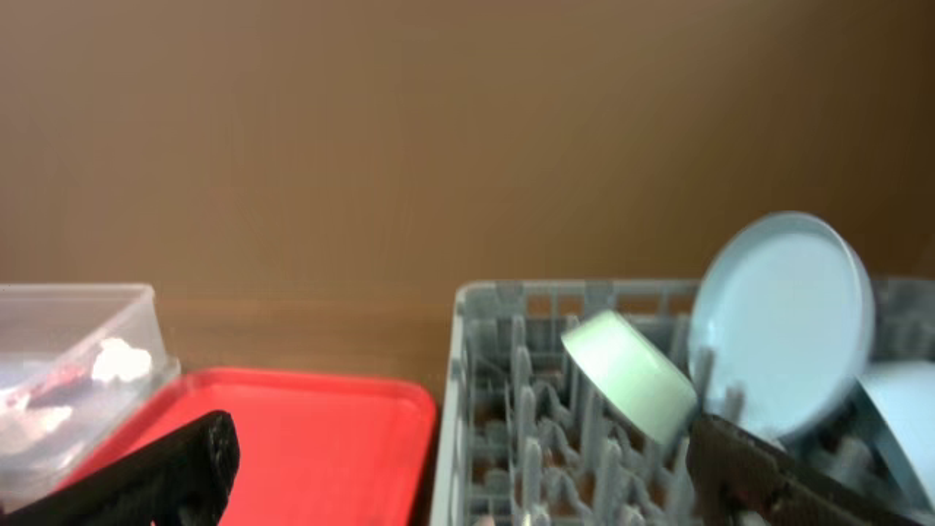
how far is the red serving tray at [332, 430] in front of gripper along the direction its pointing
In metres, please. A rough figure will do.
Answer: About 0.27 meters
